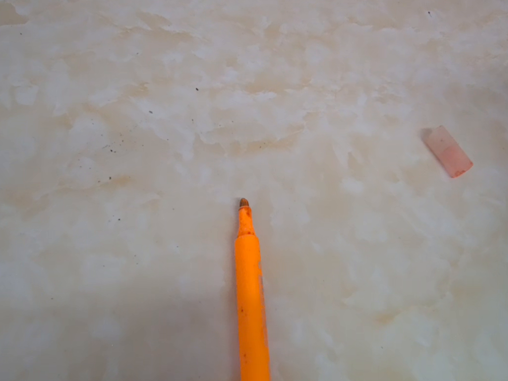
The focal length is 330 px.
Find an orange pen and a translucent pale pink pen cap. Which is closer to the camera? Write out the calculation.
Orange pen: at (252, 320), depth ≈ 17.3 cm
Translucent pale pink pen cap: at (439, 139), depth ≈ 24.9 cm
Compare the depths: 17.3 < 24.9
Closer to the camera: orange pen
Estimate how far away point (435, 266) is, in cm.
21.6
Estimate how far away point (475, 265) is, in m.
0.22
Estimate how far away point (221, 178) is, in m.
0.22
